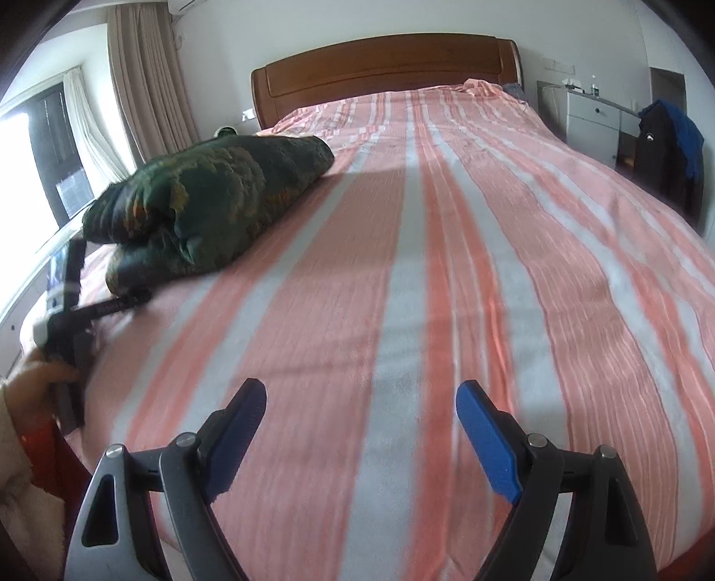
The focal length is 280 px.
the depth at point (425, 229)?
10.3 inches
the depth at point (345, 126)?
45.8 inches
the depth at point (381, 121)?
44.8 inches
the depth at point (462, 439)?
4.3 inches
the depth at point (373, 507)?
3.6 inches
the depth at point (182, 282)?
10.5 inches
